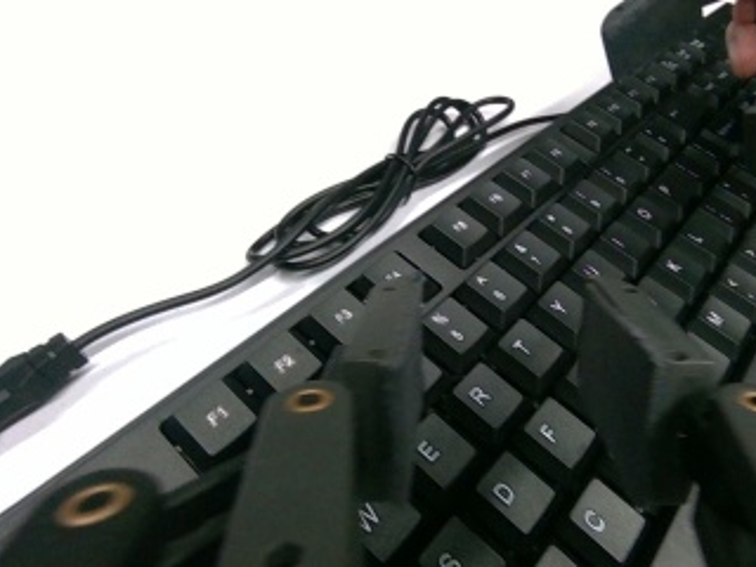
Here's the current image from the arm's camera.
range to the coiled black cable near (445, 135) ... 21.3 cm
